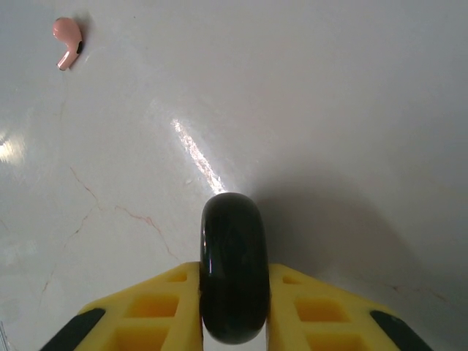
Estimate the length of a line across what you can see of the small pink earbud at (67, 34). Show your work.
Real size ≈ 2.6 cm
Endpoints: (65, 18), (71, 63)
Size in pixels = √((71 − 65)² + (63 − 18)²) = 45 px
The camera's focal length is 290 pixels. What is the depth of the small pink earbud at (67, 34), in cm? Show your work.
Distance = focal length × real size ÷ size in pixels = 290 × 2.6 ÷ 45 = 16.8 cm
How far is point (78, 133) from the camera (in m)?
0.188
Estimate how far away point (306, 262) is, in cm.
11.0
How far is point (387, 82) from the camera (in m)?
0.090
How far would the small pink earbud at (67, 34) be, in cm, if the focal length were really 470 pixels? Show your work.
Distance = focal length × real size ÷ size in pixels = 470 × 2.6 ÷ 45 = 27.2 cm
